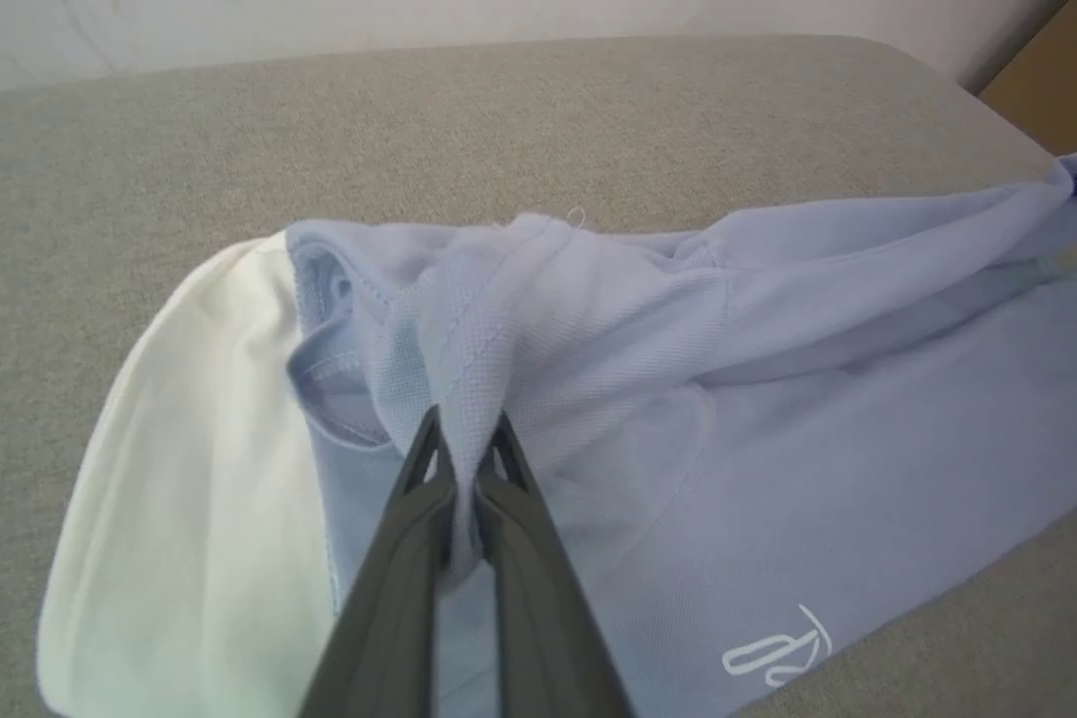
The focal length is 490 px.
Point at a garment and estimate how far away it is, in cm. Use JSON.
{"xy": [189, 604], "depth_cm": 13.9}
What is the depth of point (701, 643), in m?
0.149
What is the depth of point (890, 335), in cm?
21.4
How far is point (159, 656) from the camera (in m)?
0.132
